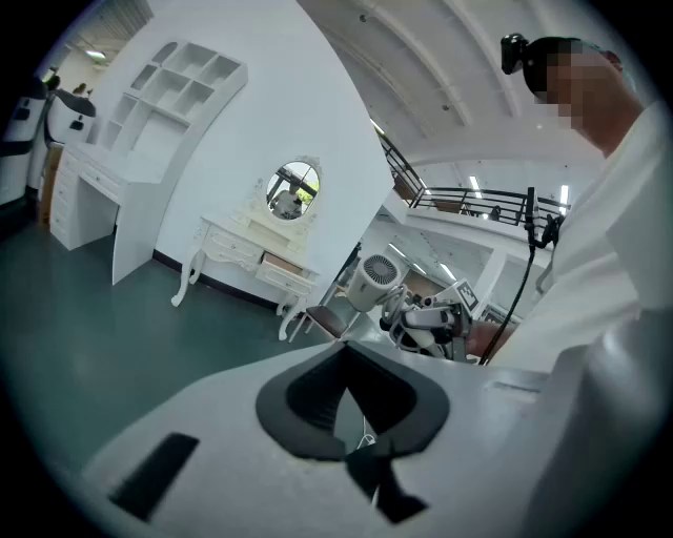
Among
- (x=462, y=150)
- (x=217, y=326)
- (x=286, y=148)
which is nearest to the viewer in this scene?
(x=217, y=326)

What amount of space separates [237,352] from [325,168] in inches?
70.71

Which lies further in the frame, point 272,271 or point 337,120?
point 337,120

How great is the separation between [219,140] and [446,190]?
4.58 metres

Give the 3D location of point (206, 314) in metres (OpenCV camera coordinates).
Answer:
(-1.122, 0.401, 1.084)

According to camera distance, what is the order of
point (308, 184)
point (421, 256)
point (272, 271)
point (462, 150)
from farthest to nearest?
point (421, 256)
point (462, 150)
point (308, 184)
point (272, 271)

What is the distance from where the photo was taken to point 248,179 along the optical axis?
1.17 m

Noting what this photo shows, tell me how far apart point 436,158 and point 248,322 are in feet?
16.25

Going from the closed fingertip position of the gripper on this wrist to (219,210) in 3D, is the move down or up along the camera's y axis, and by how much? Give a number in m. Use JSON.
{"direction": "up", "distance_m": 0.522}

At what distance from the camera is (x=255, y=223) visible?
1291mm

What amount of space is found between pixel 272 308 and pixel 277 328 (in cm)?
30.6

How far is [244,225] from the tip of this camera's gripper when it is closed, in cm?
147.2

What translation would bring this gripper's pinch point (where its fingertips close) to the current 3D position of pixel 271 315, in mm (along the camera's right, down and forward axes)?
(-776, 497, 1572)

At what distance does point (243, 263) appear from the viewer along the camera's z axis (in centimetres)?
106.7

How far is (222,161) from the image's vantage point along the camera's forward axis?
1.02m

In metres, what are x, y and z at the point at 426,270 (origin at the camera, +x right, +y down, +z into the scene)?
(3.047, 0.115, 5.189)

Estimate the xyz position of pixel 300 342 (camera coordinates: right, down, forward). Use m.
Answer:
(-0.423, 0.805, 1.590)

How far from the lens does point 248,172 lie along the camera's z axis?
3.780 ft

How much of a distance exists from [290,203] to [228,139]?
81.9 centimetres

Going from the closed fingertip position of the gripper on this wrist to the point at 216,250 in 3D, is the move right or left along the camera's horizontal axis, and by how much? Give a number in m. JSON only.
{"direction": "left", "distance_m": 0.853}

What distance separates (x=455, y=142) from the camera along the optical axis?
8.669 ft

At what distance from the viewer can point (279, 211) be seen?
1428mm

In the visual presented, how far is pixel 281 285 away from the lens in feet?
3.27

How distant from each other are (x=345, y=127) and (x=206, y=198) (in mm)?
1481

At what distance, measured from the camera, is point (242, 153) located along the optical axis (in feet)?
3.50

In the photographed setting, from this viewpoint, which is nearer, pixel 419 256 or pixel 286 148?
pixel 286 148

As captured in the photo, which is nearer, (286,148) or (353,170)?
(286,148)
